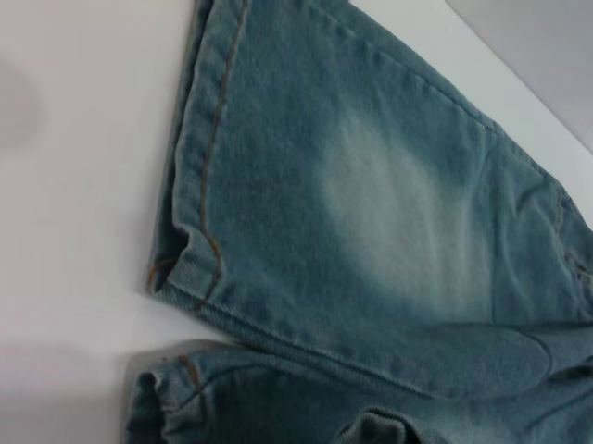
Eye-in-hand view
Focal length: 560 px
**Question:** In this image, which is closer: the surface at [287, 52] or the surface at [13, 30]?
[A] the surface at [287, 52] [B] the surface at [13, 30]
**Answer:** [B]

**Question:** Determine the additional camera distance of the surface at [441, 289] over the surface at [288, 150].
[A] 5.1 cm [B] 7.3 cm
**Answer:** [B]

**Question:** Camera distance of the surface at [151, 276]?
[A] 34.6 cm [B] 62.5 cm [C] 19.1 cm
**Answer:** [C]

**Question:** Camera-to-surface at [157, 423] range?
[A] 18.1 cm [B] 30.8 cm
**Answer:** [A]

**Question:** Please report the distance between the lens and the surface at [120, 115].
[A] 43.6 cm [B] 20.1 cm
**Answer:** [B]

